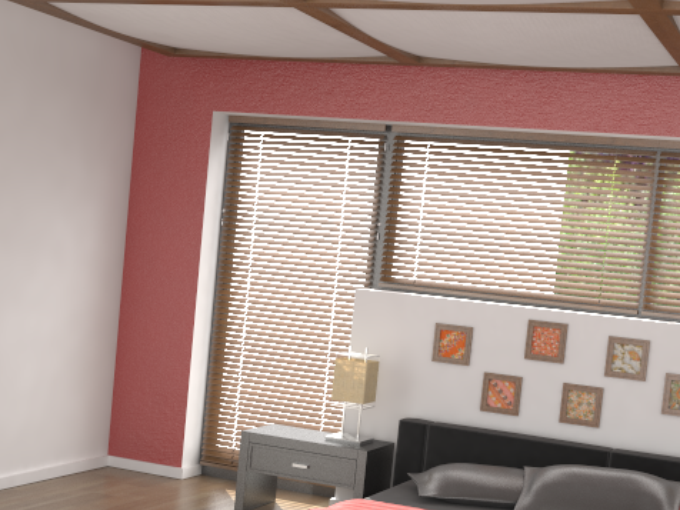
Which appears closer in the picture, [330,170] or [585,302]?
[585,302]

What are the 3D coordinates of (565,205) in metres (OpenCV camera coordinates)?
(1.16, -0.26, 6.59)

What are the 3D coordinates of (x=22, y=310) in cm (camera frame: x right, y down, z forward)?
(-164, 29, 654)

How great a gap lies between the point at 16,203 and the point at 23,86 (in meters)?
0.58

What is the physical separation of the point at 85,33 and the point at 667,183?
3149mm

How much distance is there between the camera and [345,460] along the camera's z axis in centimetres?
625

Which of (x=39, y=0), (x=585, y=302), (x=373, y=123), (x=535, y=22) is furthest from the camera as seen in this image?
(x=373, y=123)

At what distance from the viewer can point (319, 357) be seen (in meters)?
7.12

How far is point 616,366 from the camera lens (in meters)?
6.20

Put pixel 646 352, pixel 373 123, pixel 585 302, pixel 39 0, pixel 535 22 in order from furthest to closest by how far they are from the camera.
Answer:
pixel 373 123
pixel 585 302
pixel 646 352
pixel 39 0
pixel 535 22

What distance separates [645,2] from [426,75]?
2.30 meters

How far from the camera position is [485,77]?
6.61 m

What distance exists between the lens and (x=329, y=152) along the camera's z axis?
713 centimetres

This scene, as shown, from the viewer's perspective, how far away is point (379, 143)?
701cm

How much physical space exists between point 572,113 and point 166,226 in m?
2.39

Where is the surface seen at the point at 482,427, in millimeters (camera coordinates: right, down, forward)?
(729, 886, 6446)

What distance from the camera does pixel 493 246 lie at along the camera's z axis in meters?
6.73

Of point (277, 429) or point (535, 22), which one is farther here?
point (277, 429)

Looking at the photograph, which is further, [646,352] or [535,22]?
[646,352]

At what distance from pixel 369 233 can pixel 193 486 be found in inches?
67.7

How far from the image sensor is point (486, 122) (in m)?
6.60

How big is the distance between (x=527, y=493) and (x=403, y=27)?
2096mm

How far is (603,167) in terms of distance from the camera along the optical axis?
21.6ft
